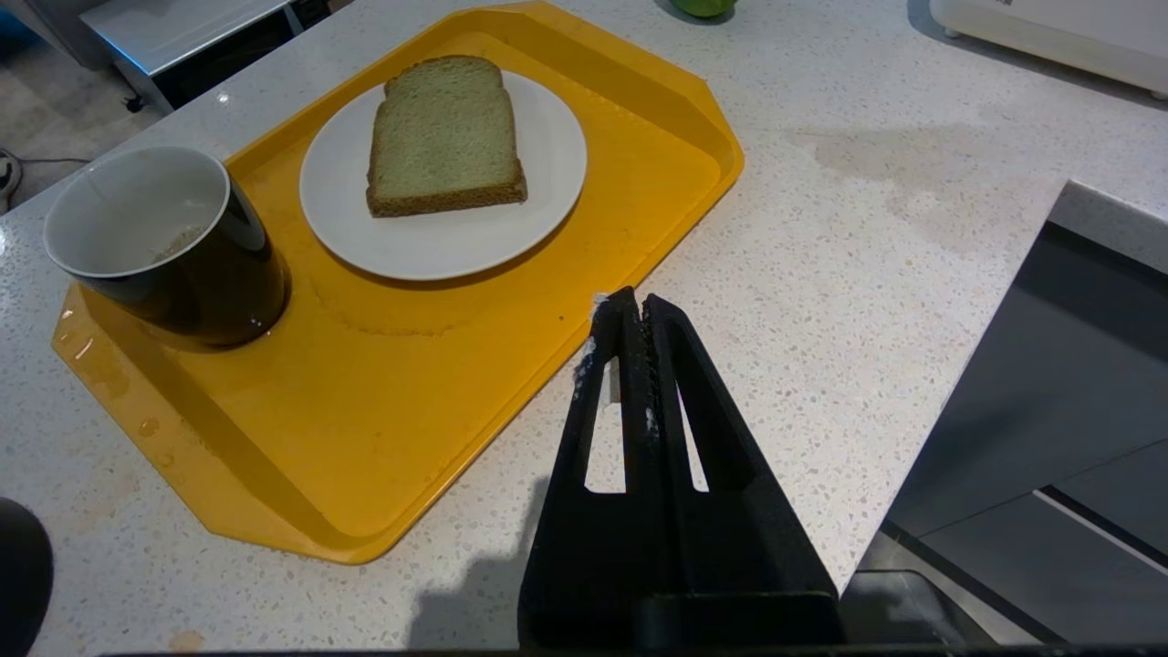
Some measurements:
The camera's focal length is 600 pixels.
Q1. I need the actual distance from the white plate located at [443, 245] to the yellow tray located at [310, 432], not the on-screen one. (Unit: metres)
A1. 0.14

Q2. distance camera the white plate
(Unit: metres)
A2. 0.40

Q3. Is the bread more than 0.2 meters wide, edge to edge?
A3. Nope

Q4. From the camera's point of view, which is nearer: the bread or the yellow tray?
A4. yellow tray

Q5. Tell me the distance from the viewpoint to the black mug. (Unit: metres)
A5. 0.35

